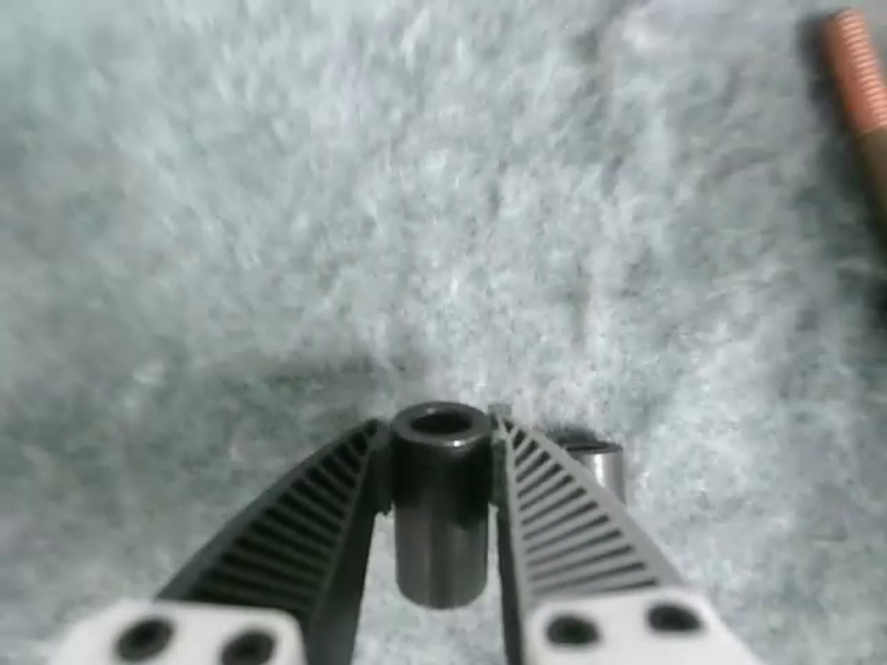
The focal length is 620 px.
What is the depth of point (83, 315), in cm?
15.8
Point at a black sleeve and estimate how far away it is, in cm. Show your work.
Location: (441, 520)
Edges: (441, 402), (441, 608)
Span in pixels = 608 - 402 = 206 px
Real span ≈ 4.0 cm
Depth = focal length · real span / span in pixels = 620 · 4.0 / 206 = 12.0 cm
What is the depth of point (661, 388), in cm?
14.6
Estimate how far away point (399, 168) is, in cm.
15.0
